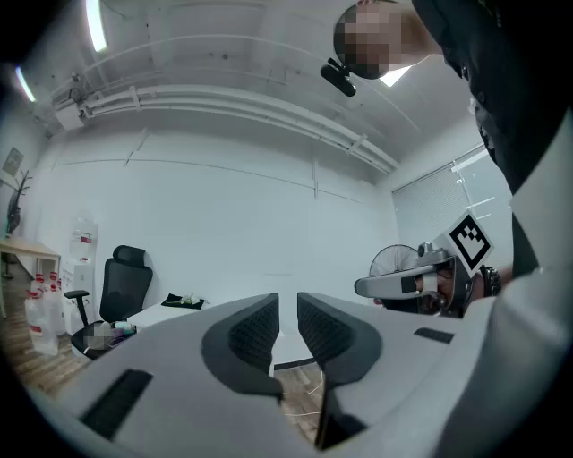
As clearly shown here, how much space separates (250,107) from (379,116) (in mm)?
2262

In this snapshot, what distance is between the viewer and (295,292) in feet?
4.384

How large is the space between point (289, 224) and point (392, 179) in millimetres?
2009

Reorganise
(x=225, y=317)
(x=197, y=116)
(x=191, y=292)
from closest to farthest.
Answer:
(x=225, y=317), (x=191, y=292), (x=197, y=116)

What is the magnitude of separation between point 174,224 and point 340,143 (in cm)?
217.0

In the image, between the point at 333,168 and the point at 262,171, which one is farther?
the point at 333,168

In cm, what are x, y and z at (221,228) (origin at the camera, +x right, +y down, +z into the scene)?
(-63.5, -0.4, 124.7)

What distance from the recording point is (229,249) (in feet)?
4.041

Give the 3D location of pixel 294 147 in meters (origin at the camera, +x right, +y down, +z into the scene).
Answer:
(0.109, -1.207, 1.814)

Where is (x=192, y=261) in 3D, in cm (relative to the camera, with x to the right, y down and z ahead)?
(-87.5, 30.3, 108.9)

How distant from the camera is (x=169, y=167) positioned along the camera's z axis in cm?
117.6

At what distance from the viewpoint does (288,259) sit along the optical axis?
4.585 feet

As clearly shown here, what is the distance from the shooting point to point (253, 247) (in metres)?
1.310

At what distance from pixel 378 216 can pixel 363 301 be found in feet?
4.676

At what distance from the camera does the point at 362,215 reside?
193.1 cm

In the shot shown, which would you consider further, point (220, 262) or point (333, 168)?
point (333, 168)

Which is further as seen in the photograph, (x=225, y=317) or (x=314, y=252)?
(x=314, y=252)

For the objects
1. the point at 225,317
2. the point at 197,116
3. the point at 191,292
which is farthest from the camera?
the point at 197,116

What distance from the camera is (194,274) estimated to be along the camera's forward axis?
42.21 inches

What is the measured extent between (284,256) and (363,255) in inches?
45.97

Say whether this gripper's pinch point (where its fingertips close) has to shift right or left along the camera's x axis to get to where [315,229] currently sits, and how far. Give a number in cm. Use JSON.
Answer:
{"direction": "right", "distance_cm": 33.5}

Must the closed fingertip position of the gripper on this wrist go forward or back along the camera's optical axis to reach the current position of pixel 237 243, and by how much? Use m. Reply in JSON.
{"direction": "forward", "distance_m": 1.157}

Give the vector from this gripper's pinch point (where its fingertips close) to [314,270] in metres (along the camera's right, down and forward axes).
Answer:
(0.306, 0.415, 1.356)

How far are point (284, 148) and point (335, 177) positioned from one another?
2.860 feet

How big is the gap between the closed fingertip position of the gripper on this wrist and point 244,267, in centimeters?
124.1

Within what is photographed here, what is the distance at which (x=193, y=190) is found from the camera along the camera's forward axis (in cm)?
122.9

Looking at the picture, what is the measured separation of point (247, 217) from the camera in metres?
1.356
